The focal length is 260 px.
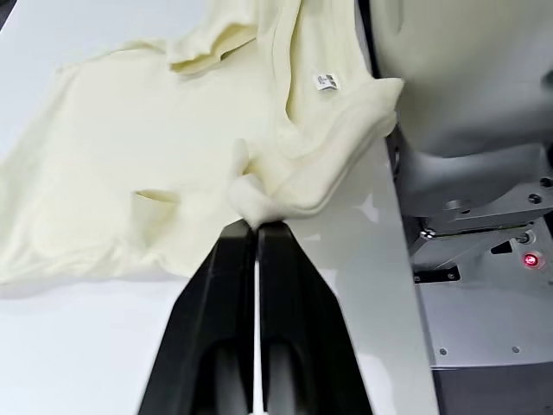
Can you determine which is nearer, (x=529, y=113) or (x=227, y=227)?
(x=227, y=227)

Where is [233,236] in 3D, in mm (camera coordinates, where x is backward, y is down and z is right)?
(-78, 5, -12)

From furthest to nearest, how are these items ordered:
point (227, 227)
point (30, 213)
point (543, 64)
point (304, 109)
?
1. point (30, 213)
2. point (304, 109)
3. point (543, 64)
4. point (227, 227)

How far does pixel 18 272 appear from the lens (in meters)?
0.244

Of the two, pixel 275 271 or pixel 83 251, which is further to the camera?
pixel 83 251

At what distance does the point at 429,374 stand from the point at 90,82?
44.7 centimetres

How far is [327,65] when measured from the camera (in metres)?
0.186

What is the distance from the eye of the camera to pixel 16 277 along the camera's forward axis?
24.7 centimetres

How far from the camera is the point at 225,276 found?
6.5cm

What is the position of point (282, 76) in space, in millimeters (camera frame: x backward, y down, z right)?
(-197, -107, 6)

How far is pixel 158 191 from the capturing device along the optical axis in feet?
0.711

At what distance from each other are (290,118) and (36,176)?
11.09 inches

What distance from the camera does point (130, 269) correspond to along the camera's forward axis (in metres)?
0.196

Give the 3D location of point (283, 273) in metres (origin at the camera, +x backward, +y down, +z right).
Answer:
(-0.065, 0.014, 0.002)

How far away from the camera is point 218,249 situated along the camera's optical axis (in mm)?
73

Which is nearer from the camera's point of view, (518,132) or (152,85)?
(518,132)

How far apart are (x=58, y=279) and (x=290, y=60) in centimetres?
26.4

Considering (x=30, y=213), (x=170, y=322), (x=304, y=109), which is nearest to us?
(x=170, y=322)

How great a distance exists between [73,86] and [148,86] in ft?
0.462

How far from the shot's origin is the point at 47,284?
230 millimetres

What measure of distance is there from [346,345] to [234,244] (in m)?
0.038

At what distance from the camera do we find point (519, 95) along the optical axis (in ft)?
0.466

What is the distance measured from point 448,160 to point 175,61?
269 mm
